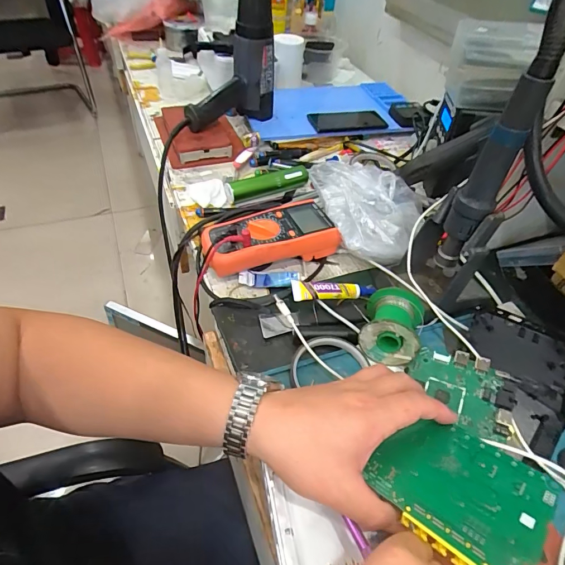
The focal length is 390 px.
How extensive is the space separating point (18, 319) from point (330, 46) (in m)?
0.960

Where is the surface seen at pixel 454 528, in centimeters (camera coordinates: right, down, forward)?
(11.7, 16.8, 26.7)

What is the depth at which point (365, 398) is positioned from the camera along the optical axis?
1.020 ft

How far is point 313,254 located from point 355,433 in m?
0.300

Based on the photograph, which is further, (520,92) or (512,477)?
(520,92)

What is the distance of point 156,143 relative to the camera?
0.774 meters

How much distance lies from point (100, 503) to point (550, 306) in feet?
2.013

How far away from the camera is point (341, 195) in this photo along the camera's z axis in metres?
0.572

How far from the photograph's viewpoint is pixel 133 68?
1.078m

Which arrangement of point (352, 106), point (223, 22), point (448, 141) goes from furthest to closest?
point (223, 22) > point (352, 106) > point (448, 141)

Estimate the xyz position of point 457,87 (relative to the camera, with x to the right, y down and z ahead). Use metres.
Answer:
(0.257, -0.286, 0.574)

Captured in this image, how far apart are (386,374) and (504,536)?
0.447 ft

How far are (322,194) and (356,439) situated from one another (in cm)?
37.6

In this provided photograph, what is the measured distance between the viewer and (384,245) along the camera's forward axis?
0.525 meters

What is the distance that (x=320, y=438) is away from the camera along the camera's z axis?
0.932 ft

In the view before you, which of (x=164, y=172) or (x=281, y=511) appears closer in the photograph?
(x=281, y=511)

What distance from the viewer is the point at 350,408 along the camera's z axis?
0.300 metres

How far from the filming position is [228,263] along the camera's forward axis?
511mm

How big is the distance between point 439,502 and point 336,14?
4.826ft

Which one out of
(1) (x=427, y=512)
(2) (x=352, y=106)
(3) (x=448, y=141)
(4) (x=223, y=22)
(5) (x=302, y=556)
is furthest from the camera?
(4) (x=223, y=22)

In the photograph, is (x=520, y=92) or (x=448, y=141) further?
(x=448, y=141)

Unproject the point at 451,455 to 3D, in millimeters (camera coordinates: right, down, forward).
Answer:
(135, 139, 314)

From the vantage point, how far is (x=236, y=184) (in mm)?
649
